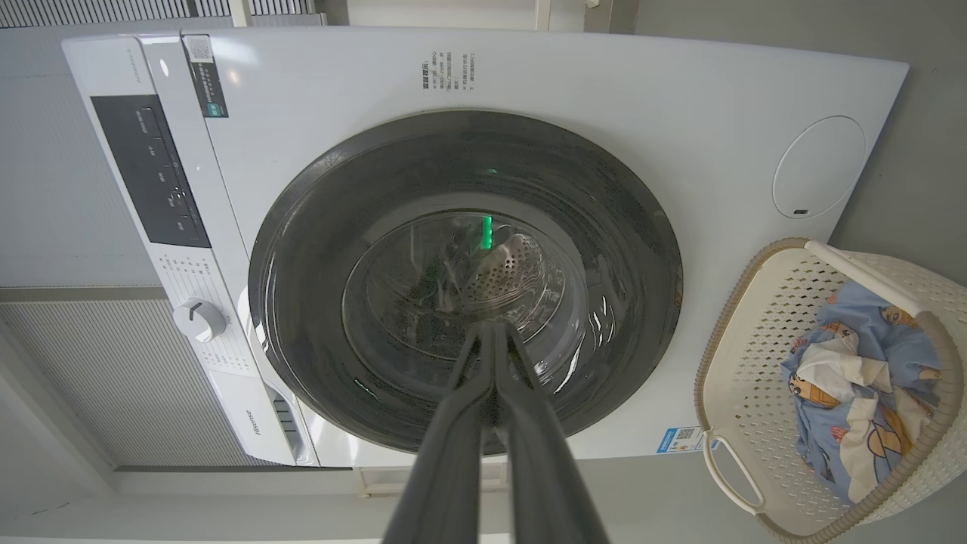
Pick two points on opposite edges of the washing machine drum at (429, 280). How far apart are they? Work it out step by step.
True span ≈ 43.2 cm
Edge pixels: (250, 301), (678, 253)
Apparent span = √((678 - 250)² + (301 - 253)²) = 431 px
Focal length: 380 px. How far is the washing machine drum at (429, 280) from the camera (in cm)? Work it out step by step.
Distance = focal length · true span / apparent span = 380 · 43.2 / 431 = 38.1 cm
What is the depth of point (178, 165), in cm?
34.2
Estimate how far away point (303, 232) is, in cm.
35.2
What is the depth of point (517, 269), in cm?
46.5
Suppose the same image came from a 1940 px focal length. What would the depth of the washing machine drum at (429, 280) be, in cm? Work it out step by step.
Distance = focal length · true span / apparent span = 1940 · 43.2 / 431 = 194.5 cm
